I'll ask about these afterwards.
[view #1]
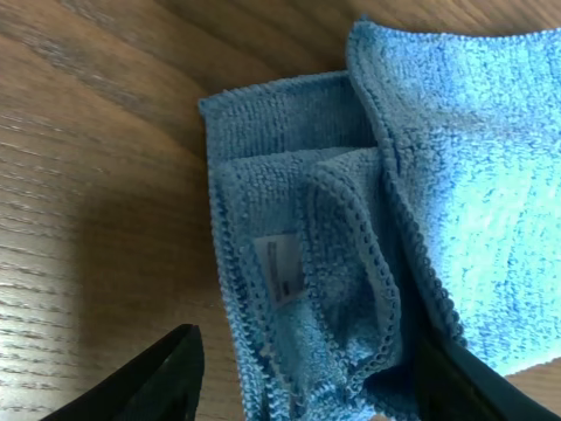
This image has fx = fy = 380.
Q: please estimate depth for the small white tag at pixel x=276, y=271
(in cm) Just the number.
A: 9.9
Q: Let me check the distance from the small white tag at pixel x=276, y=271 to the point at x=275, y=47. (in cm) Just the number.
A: 7.4
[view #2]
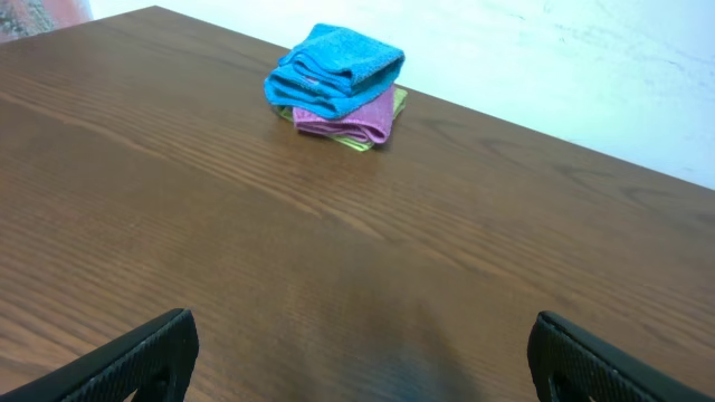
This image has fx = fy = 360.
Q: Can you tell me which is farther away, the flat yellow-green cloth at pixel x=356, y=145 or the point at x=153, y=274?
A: flat yellow-green cloth at pixel x=356, y=145
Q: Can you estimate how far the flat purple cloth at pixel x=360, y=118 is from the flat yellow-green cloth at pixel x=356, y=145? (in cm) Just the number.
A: 4.3
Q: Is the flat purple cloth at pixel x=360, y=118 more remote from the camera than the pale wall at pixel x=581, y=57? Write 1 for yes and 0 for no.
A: 0
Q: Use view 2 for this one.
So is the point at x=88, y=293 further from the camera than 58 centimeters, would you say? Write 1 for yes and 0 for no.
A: 0
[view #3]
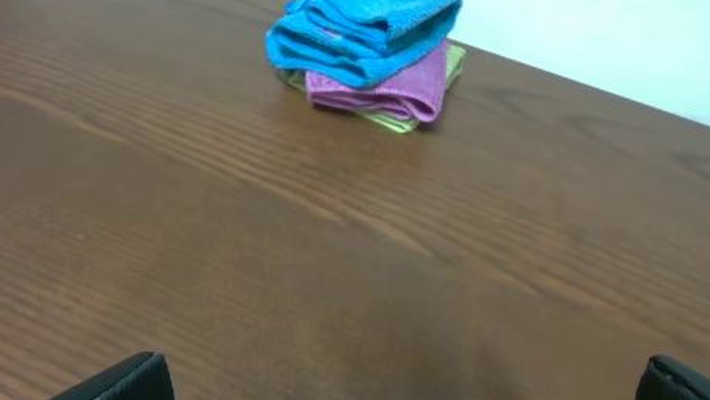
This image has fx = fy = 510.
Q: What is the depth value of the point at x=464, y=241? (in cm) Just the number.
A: 34.1
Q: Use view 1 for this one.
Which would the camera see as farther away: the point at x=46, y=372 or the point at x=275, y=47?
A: point at x=275, y=47
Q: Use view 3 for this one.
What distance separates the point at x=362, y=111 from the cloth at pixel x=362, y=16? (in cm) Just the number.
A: 7.8
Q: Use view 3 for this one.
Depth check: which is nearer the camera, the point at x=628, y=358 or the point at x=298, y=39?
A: point at x=628, y=358
